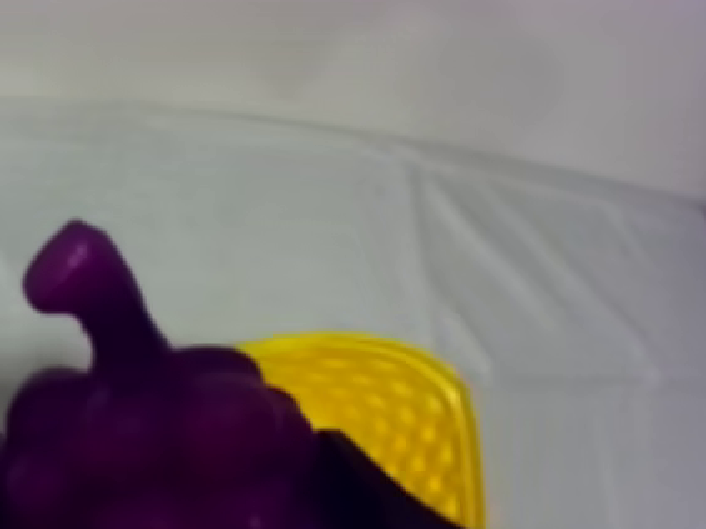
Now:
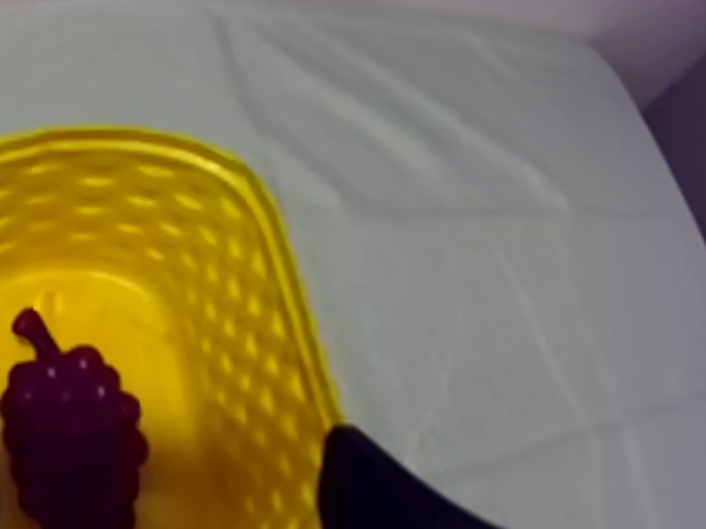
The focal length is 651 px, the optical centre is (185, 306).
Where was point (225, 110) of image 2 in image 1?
[409, 266]
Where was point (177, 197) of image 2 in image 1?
[391, 382]
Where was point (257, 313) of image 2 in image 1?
[435, 489]
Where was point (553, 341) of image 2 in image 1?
[619, 499]
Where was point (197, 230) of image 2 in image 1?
[397, 407]
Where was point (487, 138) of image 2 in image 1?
[604, 310]
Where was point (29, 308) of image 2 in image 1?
hidden
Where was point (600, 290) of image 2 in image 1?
[663, 455]
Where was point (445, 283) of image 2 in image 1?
[551, 444]
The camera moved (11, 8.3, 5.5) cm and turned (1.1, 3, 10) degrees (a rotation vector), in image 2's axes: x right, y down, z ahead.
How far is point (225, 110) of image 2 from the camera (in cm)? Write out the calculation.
In image 1: (409, 266)
Lens distortion: too large to triangulate
Depth by eye ≈ 41.8 cm
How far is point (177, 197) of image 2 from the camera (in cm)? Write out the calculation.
In image 1: (391, 382)
Lens distortion: too large to triangulate
Depth by eye ≈ 30.5 cm
